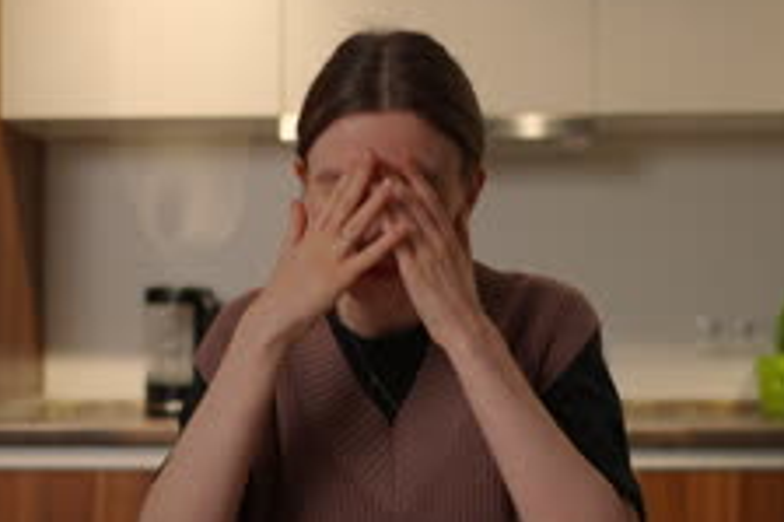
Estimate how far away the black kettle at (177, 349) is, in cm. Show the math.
Edge pixels: (182, 285), (176, 419)
Actual span: about 29.5 cm
Span in pixels = sqrt((182 - 176)^2 + (419 - 285)^2) = 134 px
Focal length: about 1440 px
Depth = focal length * actual span / span in pixels = 1440 * 29.5 / 134 = 317.0 cm
